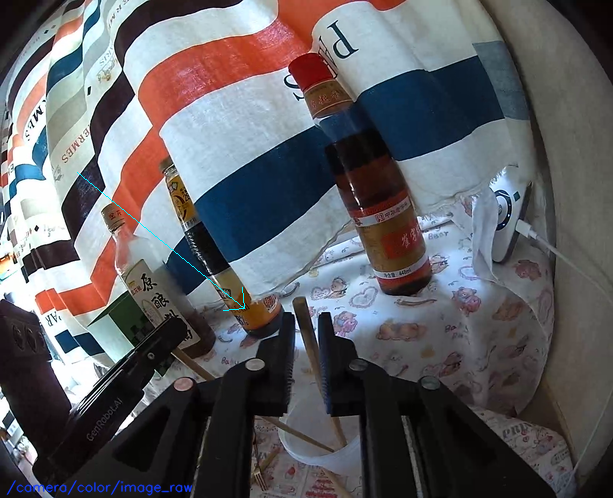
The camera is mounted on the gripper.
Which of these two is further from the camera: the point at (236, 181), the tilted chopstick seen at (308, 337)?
point at (236, 181)
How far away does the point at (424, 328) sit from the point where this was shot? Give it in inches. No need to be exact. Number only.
8
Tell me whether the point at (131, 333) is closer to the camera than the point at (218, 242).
No.
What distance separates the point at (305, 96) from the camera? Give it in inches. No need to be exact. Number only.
7
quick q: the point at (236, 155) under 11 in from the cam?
Yes.
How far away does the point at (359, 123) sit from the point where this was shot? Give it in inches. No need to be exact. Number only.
7
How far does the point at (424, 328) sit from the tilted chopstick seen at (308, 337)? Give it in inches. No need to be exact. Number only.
5
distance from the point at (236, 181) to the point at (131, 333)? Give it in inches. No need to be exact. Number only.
11
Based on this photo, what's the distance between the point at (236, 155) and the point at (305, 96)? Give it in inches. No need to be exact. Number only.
3
